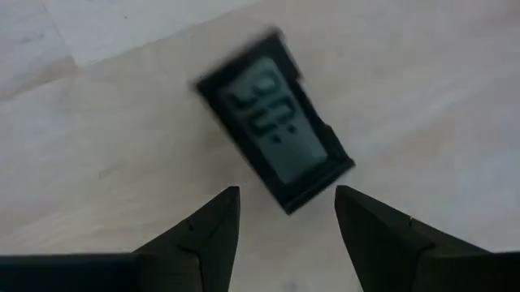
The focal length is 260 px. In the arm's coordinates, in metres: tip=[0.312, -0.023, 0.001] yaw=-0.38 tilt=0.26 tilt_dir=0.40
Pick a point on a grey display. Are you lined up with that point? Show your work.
Grey display: at (257, 96)
Going straight down, the gripper lands at: (286, 194)
Error right in the picture: about -0.015 m
Error up in the picture: about 0.039 m
Picture right, in the arm's axes = (cos(yaw), sin(yaw)) = (cos(-0.38), sin(-0.38)) = (0.929, -0.371)
Picture up, in the arm's axes = (-sin(yaw), cos(yaw)) = (0.371, 0.929)
Move = error right * picture right + error up * picture up = -0.015 * (0.929, -0.371) + 0.039 * (0.371, 0.929) = (0.001, 0.042) m
Target = tip + move = (0.312, -0.023) + (0.001, 0.042) = (0.313, 0.019) m
Distance to move = sqrt(0.001^2 + 0.042^2) = 0.042 m
Lined up (within 0.02 m)? 0.042 >= 0.02, so no
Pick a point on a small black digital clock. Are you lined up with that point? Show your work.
Small black digital clock: at (289, 145)
Going straight down, the gripper lands at: (286, 194)
Error right in the picture: about -0.002 m
Error up in the picture: about 0.022 m
Picture right, in the arm's axes = (cos(yaw), sin(yaw)) = (cos(-0.38), sin(-0.38)) = (0.929, -0.371)
Picture up, in the arm's axes = (-sin(yaw), cos(yaw)) = (0.371, 0.929)
Move = error right * picture right + error up * picture up = -0.002 * (0.929, -0.371) + 0.022 * (0.371, 0.929) = (0.006, 0.021) m
Target = tip + move = (0.312, -0.023) + (0.006, 0.021) = (0.318, -0.002) m
Distance to move = sqrt(0.006^2 + 0.021^2) = 0.022 m
Lined up (within 0.02 m)? 0.022 >= 0.02, so no
